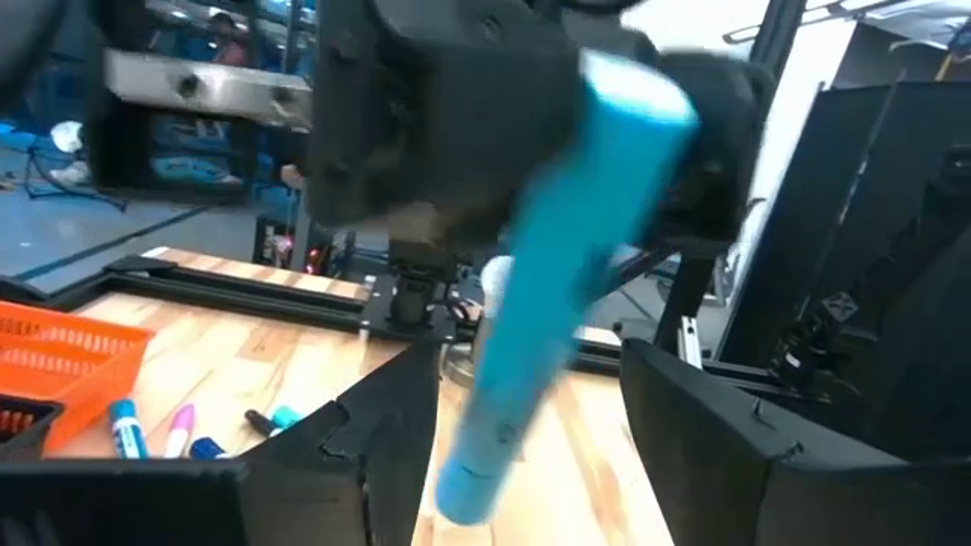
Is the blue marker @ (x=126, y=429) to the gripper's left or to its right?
left
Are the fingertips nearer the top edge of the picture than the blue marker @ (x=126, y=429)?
yes
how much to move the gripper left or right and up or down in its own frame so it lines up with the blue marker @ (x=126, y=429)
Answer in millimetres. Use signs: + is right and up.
(-279, -174)
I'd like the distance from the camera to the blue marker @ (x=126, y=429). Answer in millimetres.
360
